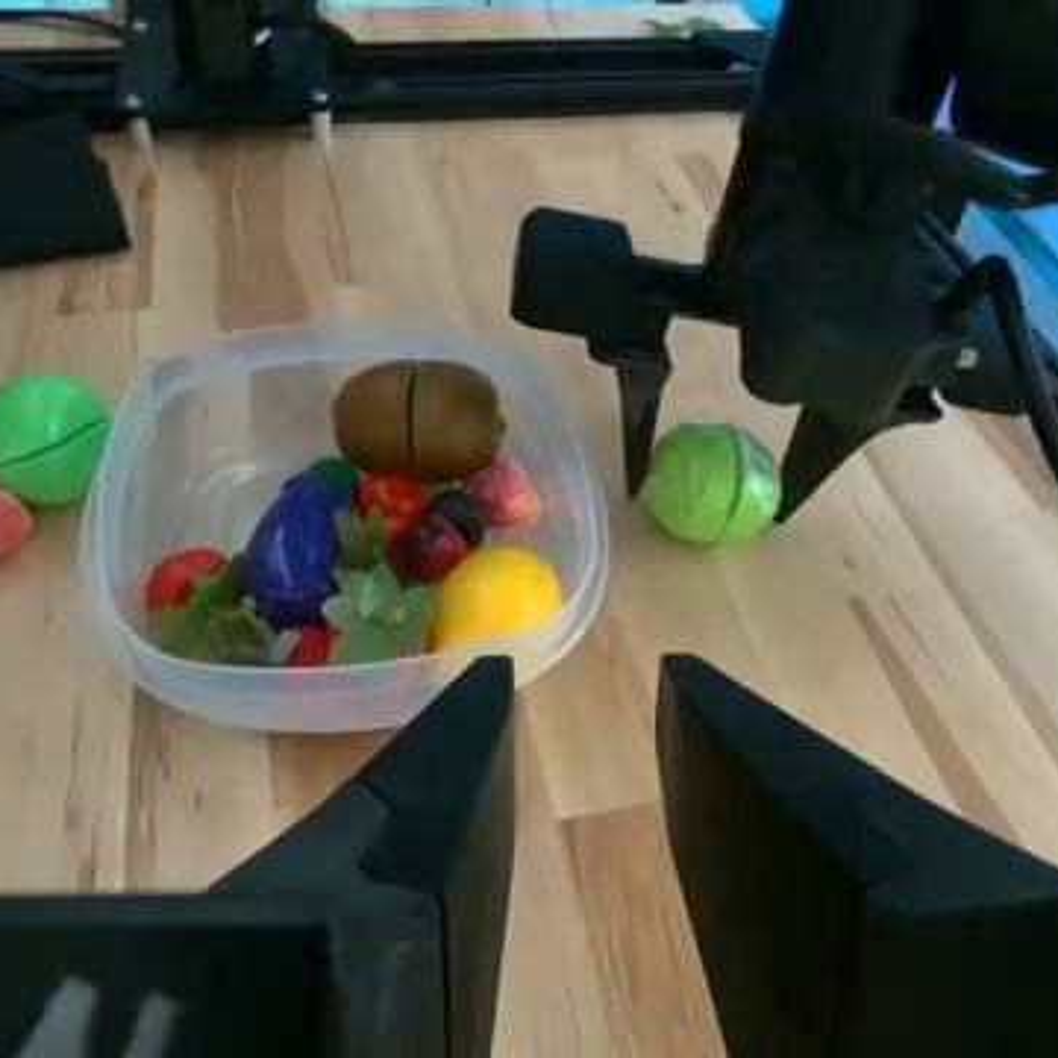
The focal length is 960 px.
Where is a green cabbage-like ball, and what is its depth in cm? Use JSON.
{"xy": [712, 486], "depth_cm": 36.2}
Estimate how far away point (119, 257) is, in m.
0.487
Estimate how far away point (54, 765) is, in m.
0.304
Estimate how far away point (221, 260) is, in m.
0.492
